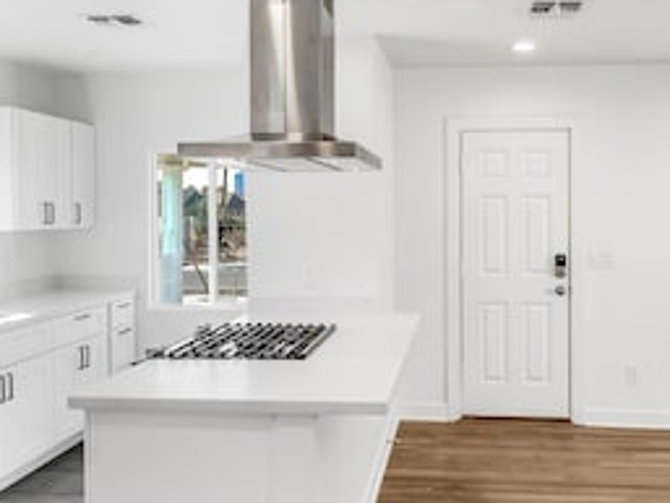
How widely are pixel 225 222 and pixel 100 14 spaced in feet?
7.02

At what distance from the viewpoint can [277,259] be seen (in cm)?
495

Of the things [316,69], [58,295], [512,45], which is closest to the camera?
[316,69]

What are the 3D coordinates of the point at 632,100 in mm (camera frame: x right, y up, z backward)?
(1976, 1004, -5502)

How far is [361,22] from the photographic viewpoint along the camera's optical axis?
431 cm

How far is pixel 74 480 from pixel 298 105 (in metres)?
2.58

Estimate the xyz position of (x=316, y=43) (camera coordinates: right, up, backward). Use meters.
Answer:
(-0.06, 0.84, -3.42)

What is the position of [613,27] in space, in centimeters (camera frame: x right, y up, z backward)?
(147, 118, -436)

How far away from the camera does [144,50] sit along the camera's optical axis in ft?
17.0

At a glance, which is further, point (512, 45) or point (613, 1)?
point (512, 45)

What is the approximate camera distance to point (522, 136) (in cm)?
567

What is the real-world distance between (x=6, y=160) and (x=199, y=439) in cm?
308

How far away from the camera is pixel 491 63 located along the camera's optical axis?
5524 mm

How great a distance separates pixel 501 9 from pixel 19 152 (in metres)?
2.95

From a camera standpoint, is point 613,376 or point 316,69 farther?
point 613,376

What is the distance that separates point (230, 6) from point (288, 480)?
90.5 inches

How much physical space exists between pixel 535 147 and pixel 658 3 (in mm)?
1878

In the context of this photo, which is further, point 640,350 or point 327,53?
point 640,350

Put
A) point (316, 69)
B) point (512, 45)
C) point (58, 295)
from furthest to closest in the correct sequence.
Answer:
point (58, 295) > point (512, 45) > point (316, 69)

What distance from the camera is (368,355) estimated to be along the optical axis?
3265 millimetres

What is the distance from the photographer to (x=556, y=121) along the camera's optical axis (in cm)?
559

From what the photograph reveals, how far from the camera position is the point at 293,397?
2.58 meters

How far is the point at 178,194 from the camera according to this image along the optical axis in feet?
20.2
